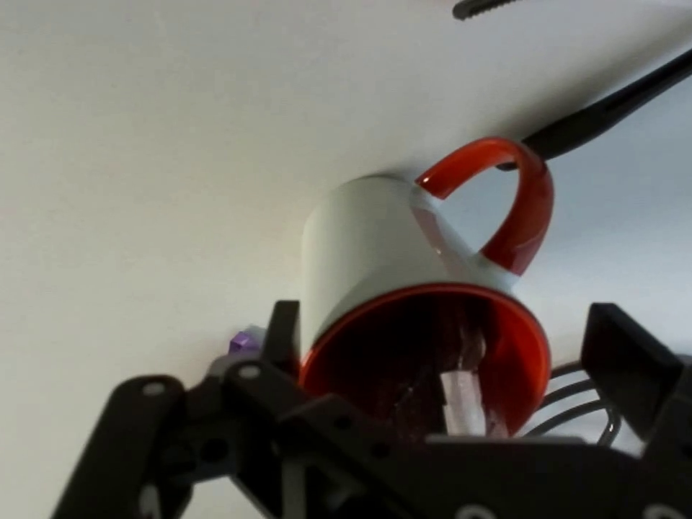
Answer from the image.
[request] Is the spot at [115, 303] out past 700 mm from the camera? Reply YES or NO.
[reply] NO.
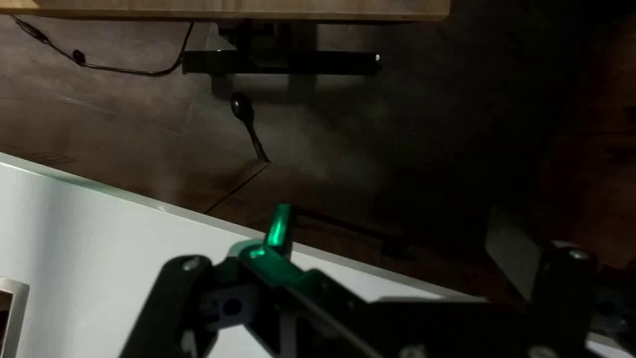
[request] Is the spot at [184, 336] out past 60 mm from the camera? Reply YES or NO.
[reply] YES.
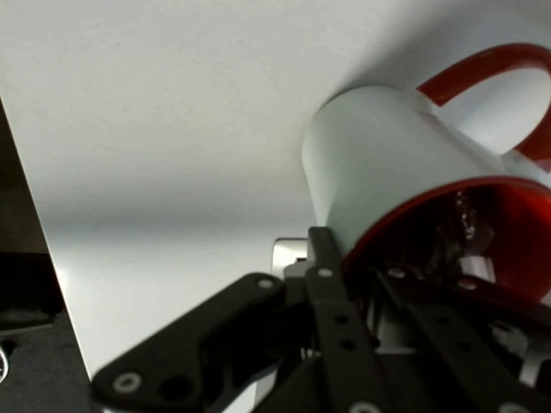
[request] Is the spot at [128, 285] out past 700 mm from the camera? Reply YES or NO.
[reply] NO.
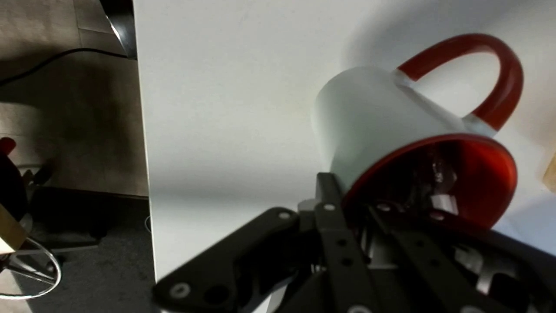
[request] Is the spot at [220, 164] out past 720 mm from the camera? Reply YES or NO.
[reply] NO.
